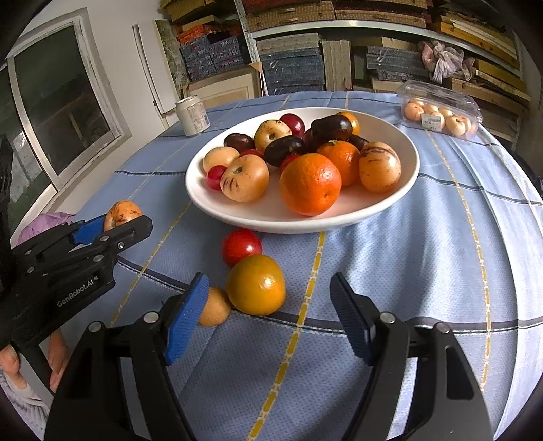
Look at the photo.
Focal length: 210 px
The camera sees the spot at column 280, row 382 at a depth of 9.7 cm.
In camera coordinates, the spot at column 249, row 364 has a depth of 10.8 cm.
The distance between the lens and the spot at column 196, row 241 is 19.1 cm.
